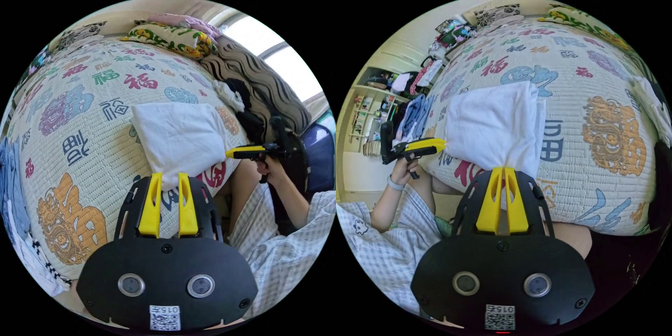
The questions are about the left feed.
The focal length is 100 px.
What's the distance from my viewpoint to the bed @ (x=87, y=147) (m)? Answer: Somewhere near 0.157 m.
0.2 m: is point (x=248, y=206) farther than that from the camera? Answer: Yes.
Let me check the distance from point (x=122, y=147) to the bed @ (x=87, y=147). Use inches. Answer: I get 3.1 in.
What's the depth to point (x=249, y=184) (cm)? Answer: The depth is 30.5 cm.
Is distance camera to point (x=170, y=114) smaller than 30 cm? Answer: Yes.
